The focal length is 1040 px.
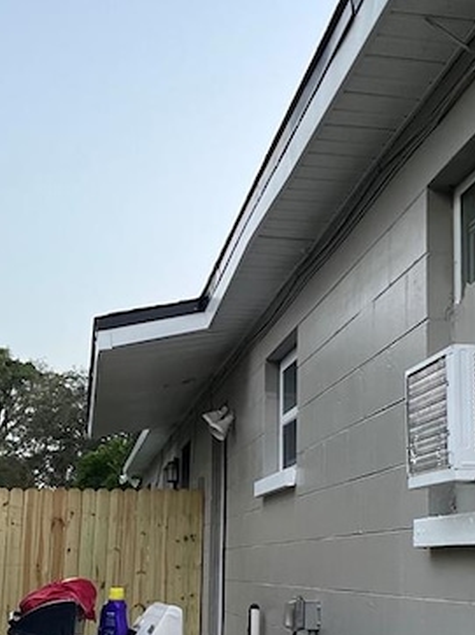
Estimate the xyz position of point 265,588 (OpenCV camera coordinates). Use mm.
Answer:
(159, 1528, 5796)

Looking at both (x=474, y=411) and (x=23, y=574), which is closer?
(x=474, y=411)

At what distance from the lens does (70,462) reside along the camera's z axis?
2799 centimetres

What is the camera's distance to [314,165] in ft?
12.9

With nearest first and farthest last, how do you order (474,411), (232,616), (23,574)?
1. (474,411)
2. (232,616)
3. (23,574)

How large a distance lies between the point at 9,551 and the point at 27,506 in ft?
1.24

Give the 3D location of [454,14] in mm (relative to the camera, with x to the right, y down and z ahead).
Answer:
(585, -810, 2793)

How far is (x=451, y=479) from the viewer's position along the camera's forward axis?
242 cm

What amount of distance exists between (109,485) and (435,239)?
67.9 ft

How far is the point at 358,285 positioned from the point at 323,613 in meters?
1.40

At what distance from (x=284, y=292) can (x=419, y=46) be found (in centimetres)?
267

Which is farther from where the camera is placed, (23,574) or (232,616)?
(23,574)

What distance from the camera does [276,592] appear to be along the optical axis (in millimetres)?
5476

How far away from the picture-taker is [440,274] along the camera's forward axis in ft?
10.6

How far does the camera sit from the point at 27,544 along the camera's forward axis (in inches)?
330

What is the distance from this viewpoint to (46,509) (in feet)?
27.8

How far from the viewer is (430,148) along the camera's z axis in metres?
3.28

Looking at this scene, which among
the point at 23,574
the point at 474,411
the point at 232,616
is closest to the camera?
the point at 474,411

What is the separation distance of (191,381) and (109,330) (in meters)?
2.04

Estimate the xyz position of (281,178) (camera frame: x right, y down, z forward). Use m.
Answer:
(0.18, -0.55, 4.17)

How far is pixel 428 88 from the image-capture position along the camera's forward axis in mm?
3224

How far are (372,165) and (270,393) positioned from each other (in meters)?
2.53
